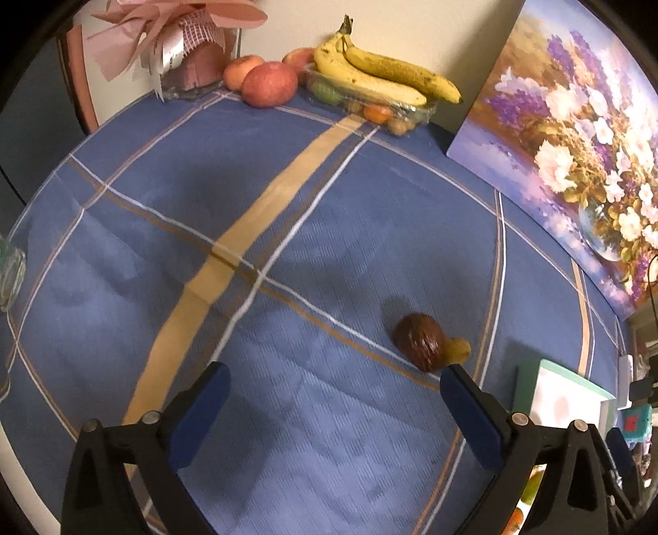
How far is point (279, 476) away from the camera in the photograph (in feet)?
0.419

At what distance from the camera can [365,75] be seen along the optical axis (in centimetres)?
23.9

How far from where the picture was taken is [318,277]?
0.606ft

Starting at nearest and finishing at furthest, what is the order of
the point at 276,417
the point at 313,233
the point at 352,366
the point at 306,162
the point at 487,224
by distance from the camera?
1. the point at 276,417
2. the point at 352,366
3. the point at 313,233
4. the point at 306,162
5. the point at 487,224

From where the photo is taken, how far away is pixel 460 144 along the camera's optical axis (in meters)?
0.274

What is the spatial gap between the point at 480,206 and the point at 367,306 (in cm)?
21.0

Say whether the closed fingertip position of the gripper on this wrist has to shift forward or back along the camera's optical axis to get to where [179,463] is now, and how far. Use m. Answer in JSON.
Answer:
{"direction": "back", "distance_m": 0.078}

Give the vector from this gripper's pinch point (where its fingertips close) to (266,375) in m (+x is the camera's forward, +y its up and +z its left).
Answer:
(0.022, -0.020, 0.042)

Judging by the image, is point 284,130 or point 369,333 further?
point 284,130

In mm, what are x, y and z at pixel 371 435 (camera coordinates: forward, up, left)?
(149, -99, -26)

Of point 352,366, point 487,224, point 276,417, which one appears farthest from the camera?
point 487,224

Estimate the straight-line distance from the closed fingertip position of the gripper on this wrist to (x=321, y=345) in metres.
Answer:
0.037

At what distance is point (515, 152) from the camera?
0.240m

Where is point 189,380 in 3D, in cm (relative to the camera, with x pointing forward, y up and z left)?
(14.0, -6.0, 9.5)

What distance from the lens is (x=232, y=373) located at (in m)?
0.148

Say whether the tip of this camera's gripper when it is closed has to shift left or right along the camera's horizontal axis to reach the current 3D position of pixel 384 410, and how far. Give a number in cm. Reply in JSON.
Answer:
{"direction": "right", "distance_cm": 3.6}

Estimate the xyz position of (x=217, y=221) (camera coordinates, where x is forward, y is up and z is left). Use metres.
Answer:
(0.187, 0.056, 0.094)

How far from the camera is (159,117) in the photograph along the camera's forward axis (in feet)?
0.779

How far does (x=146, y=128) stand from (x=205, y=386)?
36.7 centimetres

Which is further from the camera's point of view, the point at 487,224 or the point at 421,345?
the point at 487,224

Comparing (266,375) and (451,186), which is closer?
(266,375)

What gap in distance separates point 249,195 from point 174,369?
0.501ft

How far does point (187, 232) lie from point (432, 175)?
10.51 inches

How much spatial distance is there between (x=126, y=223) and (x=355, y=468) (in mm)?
276

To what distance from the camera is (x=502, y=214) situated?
0.881ft

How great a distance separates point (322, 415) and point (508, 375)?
176 millimetres

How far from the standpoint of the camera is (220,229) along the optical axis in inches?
7.24
